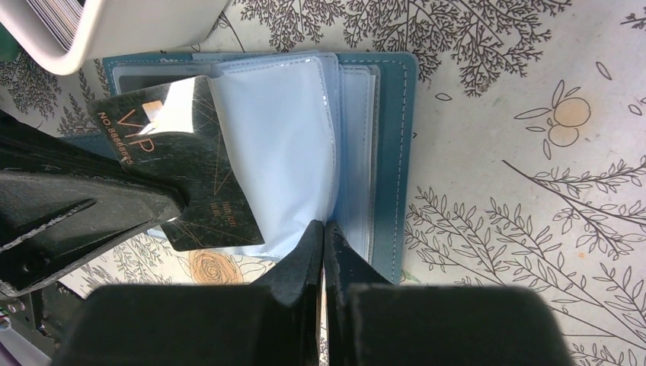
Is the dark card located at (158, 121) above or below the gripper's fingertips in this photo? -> In the photo, the dark card located at (158, 121) is above the gripper's fingertips.
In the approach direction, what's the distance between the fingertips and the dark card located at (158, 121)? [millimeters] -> Roughly 29 mm ahead of the tips.
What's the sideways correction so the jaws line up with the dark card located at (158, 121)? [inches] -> My estimate is 2.8 in left.
